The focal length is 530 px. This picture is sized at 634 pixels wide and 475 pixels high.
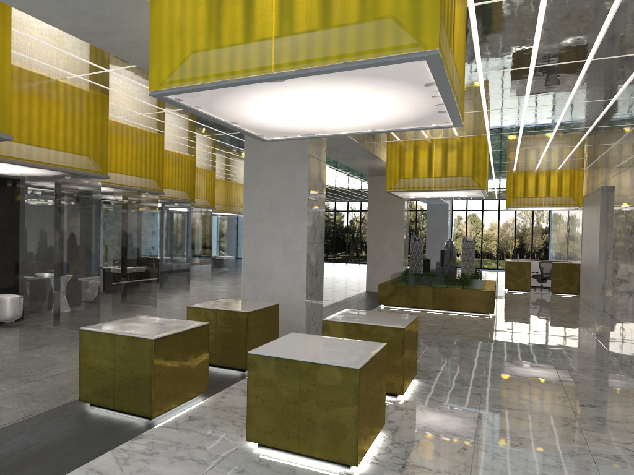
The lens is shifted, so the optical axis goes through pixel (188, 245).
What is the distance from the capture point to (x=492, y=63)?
1010cm

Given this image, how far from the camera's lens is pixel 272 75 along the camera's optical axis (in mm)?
5374

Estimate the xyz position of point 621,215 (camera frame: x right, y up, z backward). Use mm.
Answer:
(13858, 962, -16919)

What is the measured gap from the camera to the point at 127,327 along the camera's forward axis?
7.63 m

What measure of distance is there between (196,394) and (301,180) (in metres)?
6.13

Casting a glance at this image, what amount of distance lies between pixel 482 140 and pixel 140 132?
11.0 metres

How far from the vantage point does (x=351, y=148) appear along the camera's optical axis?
1696 cm

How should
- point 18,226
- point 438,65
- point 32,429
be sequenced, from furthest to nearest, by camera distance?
point 18,226
point 32,429
point 438,65

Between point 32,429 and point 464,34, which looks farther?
point 464,34

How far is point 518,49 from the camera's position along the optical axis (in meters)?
9.32

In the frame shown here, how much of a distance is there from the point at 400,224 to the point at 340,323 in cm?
1707

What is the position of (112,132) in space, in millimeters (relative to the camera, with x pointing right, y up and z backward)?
(-2244, 3363, -15642)

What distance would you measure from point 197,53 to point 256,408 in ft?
13.4

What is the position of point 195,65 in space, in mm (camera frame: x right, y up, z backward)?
(81, 1983, -5827)

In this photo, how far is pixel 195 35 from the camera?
5.82 m

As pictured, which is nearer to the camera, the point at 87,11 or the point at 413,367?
the point at 87,11

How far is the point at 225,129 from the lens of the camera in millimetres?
16947

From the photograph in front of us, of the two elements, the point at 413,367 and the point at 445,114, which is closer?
the point at 445,114

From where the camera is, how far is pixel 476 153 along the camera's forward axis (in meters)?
17.2

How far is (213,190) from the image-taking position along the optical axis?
27.8 m

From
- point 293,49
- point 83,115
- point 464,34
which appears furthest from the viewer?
point 83,115

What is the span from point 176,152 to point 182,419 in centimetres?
1577

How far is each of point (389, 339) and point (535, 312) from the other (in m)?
13.9
